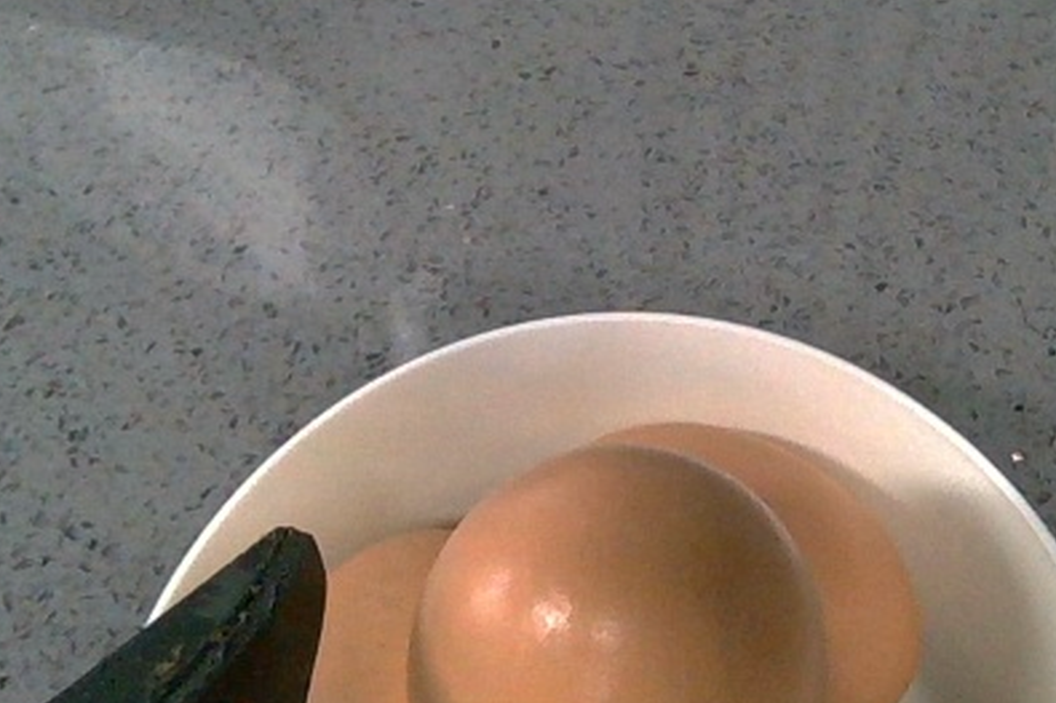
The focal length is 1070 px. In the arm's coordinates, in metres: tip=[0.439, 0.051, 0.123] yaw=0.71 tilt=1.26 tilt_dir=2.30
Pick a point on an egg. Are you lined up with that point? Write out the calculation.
Egg: at (613, 656)
Spot straight below the gripper: (727, 559)
Offset right in the picture ≈ -0.010 m
Offset up in the picture ≈ -0.012 m
Picture right, in the arm's axes = (cos(yaw), sin(yaw)) = (cos(0.71), sin(0.71)) = (0.758, 0.652)
Picture up, in the arm's axes = (-sin(yaw), cos(yaw)) = (-0.652, 0.758)
Move = offset right × picture right + offset up × picture up = -0.010 × (0.758, 0.652) + (-0.012) × (-0.652, 0.758) = (0.000, -0.016) m
Target = tip + move = (0.439, 0.051) + (0.000, -0.016) = (0.439, 0.035) m
Length of the move = √(0.000² + (-0.016)²) = 0.016 m
Lined up (within 0.02 m)? 0.016 < 0.02, so yes
